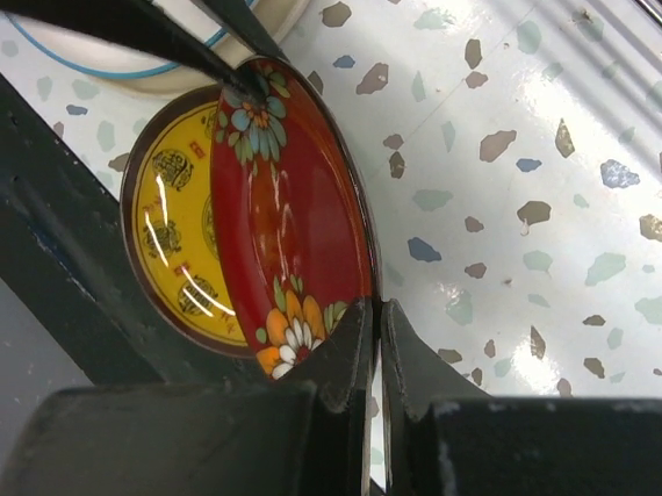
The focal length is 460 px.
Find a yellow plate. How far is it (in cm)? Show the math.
Location: (166, 202)
Edges: (164, 108), (193, 340)
Size in pixels = √((193 - 164)² + (340 - 108)²) = 234 px
Physical size ≈ 13.4 cm
Distance from the camera = focal length · physical size / size in pixels = 460 · 13.4 / 234 = 26.3 cm
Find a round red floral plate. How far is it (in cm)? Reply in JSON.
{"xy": [293, 222], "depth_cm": 19.9}
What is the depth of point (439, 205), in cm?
24.2
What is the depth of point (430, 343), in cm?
25.7
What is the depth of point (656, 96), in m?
0.209
